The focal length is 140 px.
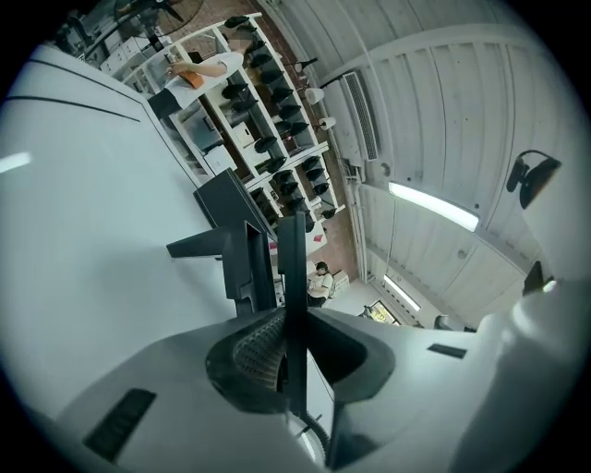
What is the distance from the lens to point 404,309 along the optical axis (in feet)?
11.720

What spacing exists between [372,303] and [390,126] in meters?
4.839

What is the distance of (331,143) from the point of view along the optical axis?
2.280 metres

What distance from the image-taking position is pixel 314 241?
8.119ft

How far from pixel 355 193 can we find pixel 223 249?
9.648 feet

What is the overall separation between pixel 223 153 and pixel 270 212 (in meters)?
0.940

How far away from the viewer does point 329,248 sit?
370.6 cm

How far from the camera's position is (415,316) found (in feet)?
10.379

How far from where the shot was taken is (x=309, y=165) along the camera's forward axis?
65.57 inches

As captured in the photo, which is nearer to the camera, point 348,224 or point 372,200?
point 372,200

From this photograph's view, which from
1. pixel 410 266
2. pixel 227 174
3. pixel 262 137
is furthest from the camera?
pixel 410 266

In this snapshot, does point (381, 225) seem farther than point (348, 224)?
No

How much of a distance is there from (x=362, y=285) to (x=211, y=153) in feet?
17.843

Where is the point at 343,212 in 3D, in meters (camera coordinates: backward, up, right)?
(-3.252, 0.611, 1.192)

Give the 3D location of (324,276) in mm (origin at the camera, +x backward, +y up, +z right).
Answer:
(-2734, -779, 602)

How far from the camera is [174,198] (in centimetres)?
17.4

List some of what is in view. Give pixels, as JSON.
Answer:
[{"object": "phone", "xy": [225, 222]}]

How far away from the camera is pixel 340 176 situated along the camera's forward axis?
8.936ft
